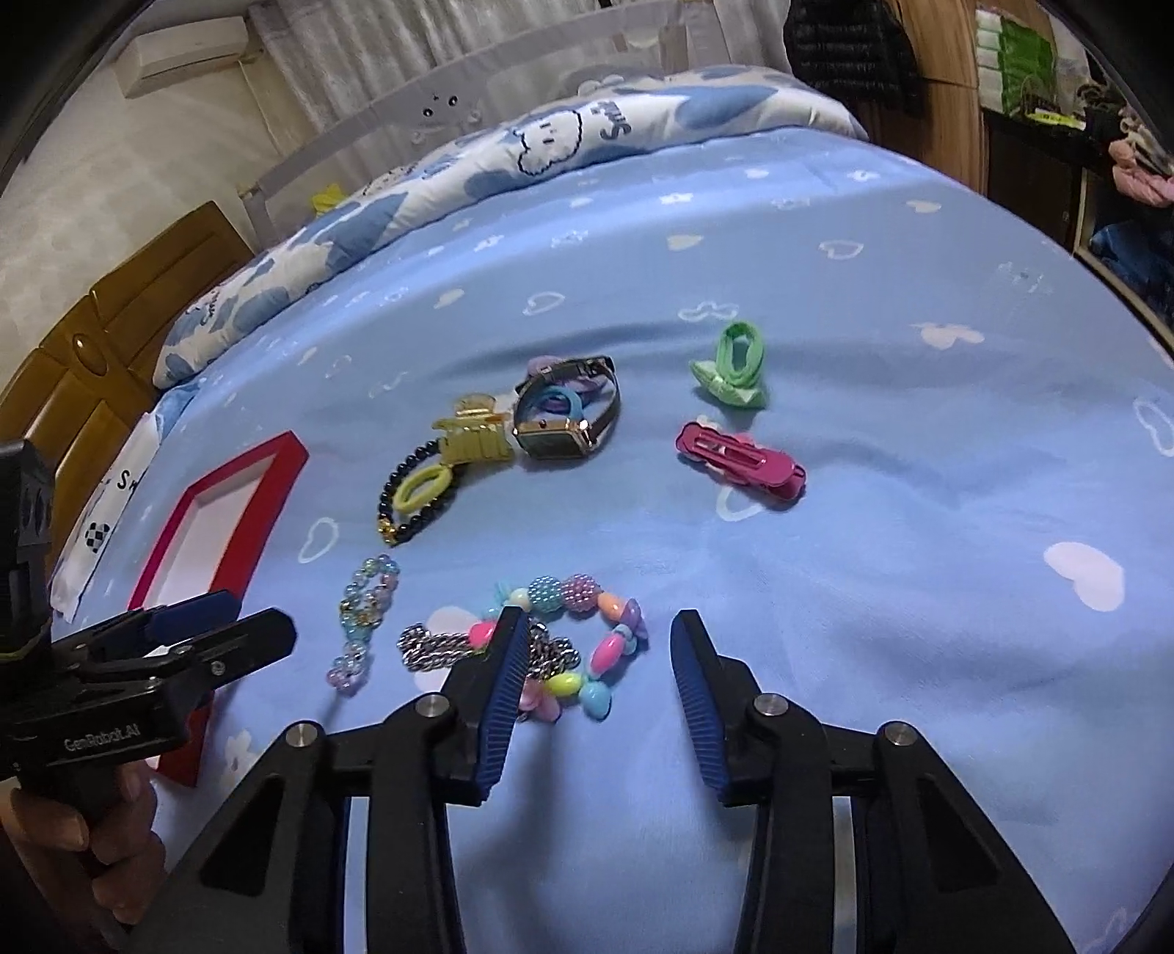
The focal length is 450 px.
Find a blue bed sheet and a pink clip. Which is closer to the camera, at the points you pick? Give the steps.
Blue bed sheet: at (881, 309), depth ≈ 20.9 cm
Pink clip: at (742, 463), depth ≈ 17.0 cm
Depths: 17.0 < 20.9
Answer: pink clip
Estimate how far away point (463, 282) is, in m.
0.44
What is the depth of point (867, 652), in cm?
10.9
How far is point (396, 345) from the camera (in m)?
0.39
